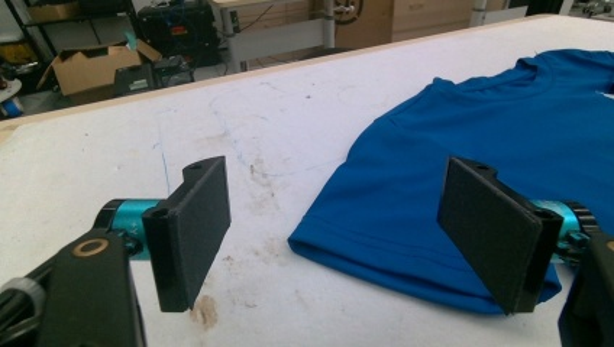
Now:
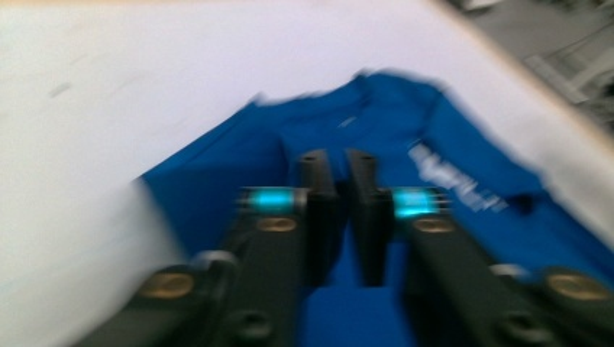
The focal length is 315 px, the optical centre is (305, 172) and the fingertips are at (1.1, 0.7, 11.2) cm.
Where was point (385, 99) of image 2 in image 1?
[558, 66]
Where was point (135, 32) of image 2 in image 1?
[339, 71]
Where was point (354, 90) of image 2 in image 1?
[520, 70]
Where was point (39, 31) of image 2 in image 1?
[289, 78]
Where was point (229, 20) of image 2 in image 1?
[397, 57]
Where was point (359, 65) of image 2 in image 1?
[517, 59]
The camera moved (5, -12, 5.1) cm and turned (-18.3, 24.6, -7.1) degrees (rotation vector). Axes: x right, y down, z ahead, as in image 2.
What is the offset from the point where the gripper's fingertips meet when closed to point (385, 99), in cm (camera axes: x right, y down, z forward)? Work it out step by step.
Same point in image 1: (558, 66)
Lens distortion: small
Without the rotation = (558, 66) rotated by (18.3, -24.6, 7.1) degrees = (418, 0)
Shift in y = 0 - 99 = -99 px
Pixels from centre = 0 - 172 = -172 px
Depth = (focal length × move down - pixels from centre × move ahead) / shift = (315 × (-12) - (-172) × 5.1) / (-99) = (-3780 - (-877.2)) / (-99) = -2902.8 / (-99) = 29.3 cm
Right of the camera = (x - centre x) × depth / focal length = (385 - 305) × 29.3 / 315 = 7.4 cm
Down from the camera = (y - centre y) × depth / focal length = (99 - 172) × 29.3 / 315 = -6.8 cm
From the fingertips = (right, down, depth) - fingertips = (7.4, -6.8, 29.3) - (1.1, 0.7, 11.2) = (6.3, -7.5, 18.1) cm
Between the fingers? no
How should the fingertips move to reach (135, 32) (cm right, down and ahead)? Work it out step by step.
Same point in image 1: (339, 71)
Lens distortion: small
Without the rotation = (339, 71) rotated by (18.3, -24.6, 7.1) degrees = (216, -69)
Shift in y = -69 - 32 = -101 px
Pixels from centre = -69 - 172 = -241 px
Depth = (focal length × move down - pixels from centre × move ahead) / shift = (315 × (-12) - (-241) × 5.1) / (-101) = (-3780 - (-1229.1)) / (-101) = -2550.9 / (-101) = 25.3 cm
Right of the camera ≈ -13.9 cm
Down from the camera ≈ -11.4 cm
From the fingertips = (right, down, depth) - fingertips = (-13.9, -11.4, 25.3) - (1.1, 0.7, 11.2) = (-15.0, -12.1, 14.1) cm
Between the fingers? no
